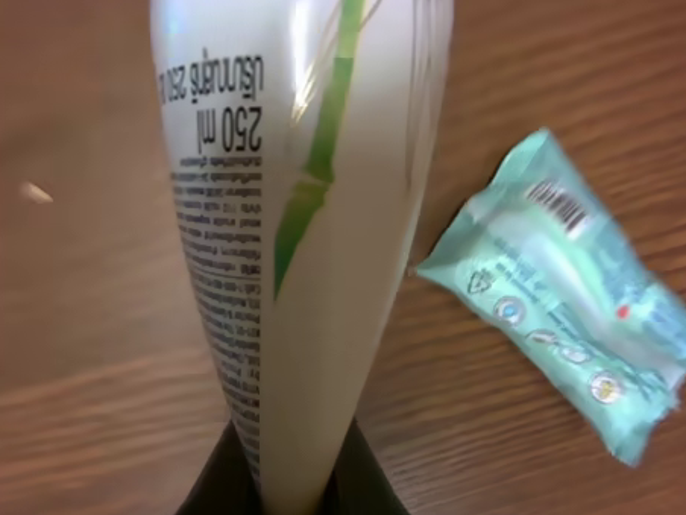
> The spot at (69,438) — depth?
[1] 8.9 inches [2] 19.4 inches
[1] 8.9 inches
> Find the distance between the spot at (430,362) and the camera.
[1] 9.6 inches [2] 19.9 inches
[1] 9.6 inches
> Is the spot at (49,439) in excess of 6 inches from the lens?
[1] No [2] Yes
[2] Yes
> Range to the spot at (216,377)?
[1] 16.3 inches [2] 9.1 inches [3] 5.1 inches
[2] 9.1 inches
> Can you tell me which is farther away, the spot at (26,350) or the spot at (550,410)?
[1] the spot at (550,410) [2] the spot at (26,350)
[1] the spot at (550,410)
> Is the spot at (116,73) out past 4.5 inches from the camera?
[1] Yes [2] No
[1] Yes
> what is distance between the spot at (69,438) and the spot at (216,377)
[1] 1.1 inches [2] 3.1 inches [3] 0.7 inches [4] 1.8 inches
[2] 3.1 inches
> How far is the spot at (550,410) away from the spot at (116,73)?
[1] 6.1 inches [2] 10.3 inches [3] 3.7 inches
[2] 10.3 inches
